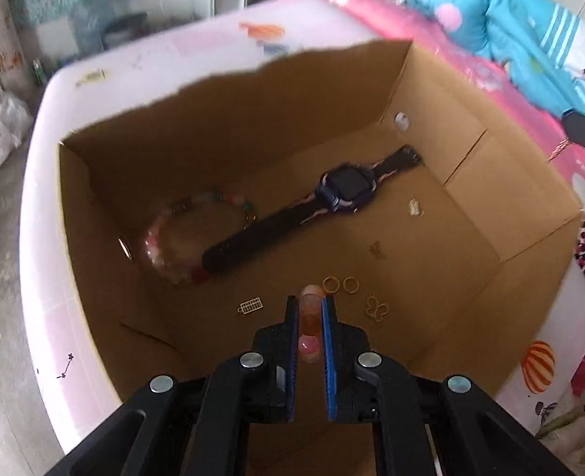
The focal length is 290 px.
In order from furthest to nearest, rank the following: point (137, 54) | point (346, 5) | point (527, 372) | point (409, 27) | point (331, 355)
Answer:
point (346, 5) > point (409, 27) > point (137, 54) > point (527, 372) > point (331, 355)

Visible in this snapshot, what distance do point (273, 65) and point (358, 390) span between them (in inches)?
7.33

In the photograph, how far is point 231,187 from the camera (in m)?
0.241

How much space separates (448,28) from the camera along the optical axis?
40.6 cm

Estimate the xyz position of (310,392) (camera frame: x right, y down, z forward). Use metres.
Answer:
(0.011, 0.105, 0.176)

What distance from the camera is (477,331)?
15.7 cm

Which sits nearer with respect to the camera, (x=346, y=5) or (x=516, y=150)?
(x=516, y=150)

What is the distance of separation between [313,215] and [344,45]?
32.0 cm

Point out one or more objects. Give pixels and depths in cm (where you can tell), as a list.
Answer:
- bead bracelet [309, 325]
- butterfly charm [377, 309]: 20.6 cm
- box [473, 197]: 24.3 cm
- watch [313, 209]: 22.9 cm

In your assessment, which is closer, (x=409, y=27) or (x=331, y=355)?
(x=331, y=355)

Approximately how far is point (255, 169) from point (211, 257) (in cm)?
9.2

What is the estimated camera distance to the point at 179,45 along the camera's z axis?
362 mm

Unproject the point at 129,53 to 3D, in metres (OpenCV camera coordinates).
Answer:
(-0.273, -0.298, 0.348)

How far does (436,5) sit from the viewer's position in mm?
374

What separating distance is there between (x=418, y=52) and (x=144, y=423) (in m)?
0.302

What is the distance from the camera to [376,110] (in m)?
0.278

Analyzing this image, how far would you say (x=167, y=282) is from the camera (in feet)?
0.650

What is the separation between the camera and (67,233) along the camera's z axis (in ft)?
0.317
